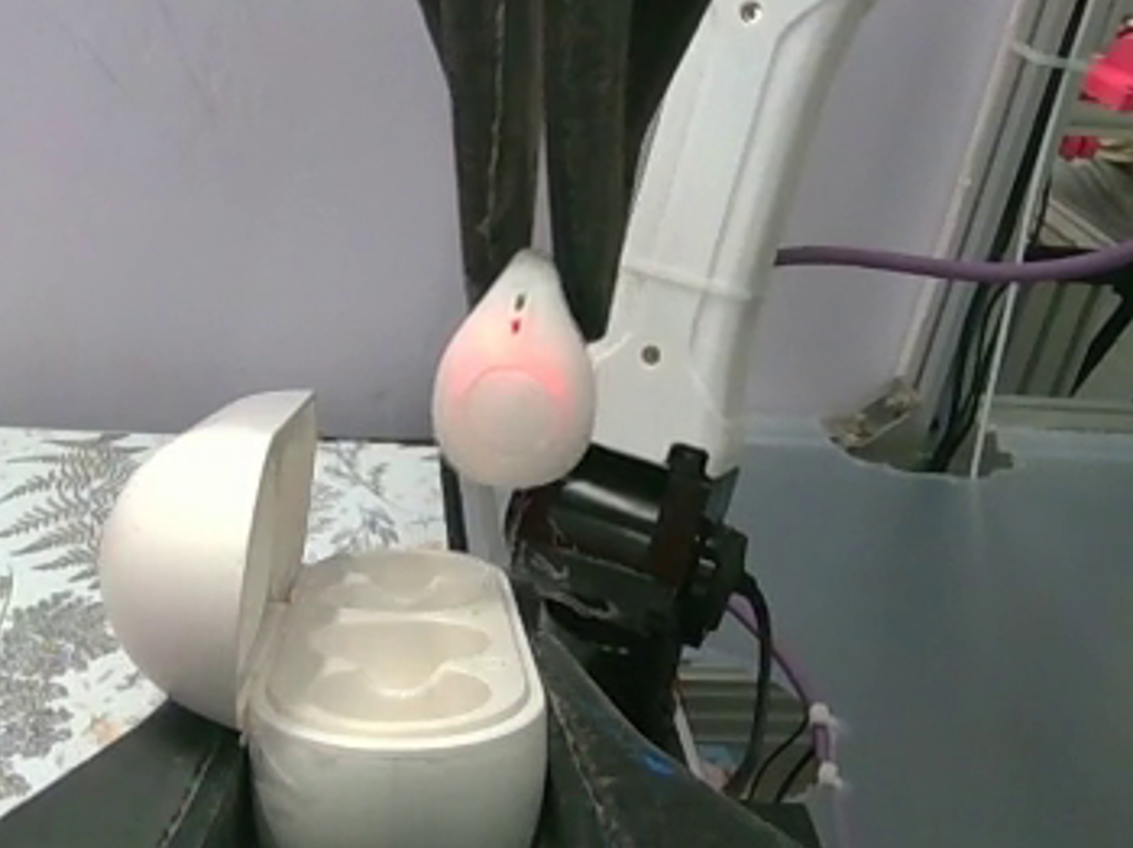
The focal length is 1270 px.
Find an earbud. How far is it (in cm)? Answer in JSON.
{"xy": [516, 390], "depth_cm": 12.1}
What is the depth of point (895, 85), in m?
0.701
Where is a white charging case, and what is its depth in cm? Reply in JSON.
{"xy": [380, 681], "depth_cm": 10.0}
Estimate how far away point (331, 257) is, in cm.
73.9
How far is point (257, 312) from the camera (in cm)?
75.4
